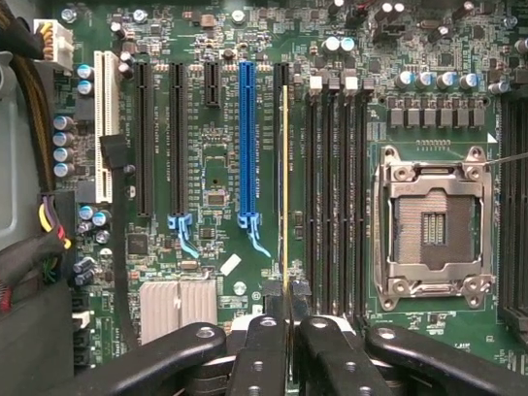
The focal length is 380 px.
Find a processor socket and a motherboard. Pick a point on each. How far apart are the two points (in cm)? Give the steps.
Processor socket: at (432, 206), depth: about 23.7 cm
Motherboard: at (313, 148), depth: about 23.3 cm
Gap in the image plane: about 8.2 cm
Depth gap = 23.7 - 23.3 = 0.4 cm
Total distance = sqrt(gap in the image plane^2 + depth gap^2) = sqrt(8.2^2 + 0.4^2) = 8.2 cm
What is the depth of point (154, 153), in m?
0.231
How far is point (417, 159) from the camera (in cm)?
23.8
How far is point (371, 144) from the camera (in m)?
0.237
